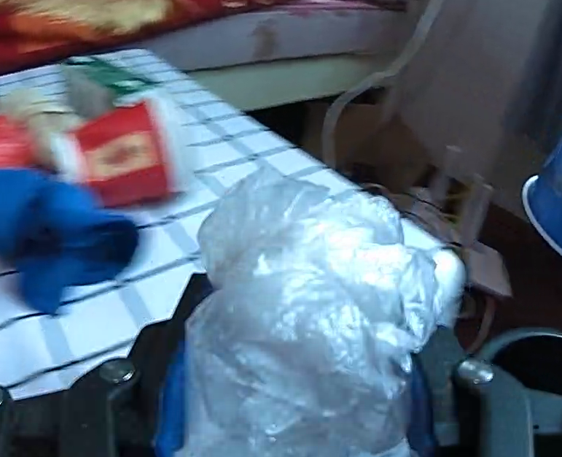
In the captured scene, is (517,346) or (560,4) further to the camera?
(560,4)

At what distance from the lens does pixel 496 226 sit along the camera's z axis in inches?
39.54

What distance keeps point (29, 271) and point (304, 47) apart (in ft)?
2.487

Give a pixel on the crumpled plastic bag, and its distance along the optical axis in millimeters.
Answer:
(307, 325), 85 millimeters

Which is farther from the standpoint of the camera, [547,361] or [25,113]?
[547,361]

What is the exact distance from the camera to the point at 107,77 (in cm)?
32.6

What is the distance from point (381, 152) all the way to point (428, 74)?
0.776 ft

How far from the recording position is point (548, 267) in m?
0.902

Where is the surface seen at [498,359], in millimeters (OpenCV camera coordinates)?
(251, 160, 464)

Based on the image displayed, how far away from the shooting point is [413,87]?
1090 mm

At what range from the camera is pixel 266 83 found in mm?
836

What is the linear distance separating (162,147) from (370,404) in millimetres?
209

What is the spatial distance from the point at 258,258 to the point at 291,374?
0.027 m

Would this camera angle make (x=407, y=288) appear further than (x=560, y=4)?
No

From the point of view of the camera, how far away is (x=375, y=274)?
3.81 inches

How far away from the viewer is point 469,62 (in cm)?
93.3

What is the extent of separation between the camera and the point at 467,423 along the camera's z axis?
70mm

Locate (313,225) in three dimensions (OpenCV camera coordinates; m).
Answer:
(0.007, -0.001, 0.103)
